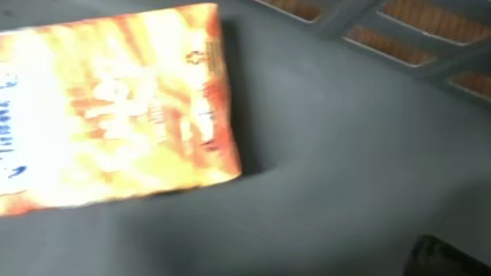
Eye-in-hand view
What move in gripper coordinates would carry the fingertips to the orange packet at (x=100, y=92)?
left 0.025 m, up 0.022 m and forward 0.039 m
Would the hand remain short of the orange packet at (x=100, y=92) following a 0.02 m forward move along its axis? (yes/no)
yes
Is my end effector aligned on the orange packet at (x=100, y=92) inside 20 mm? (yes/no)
no
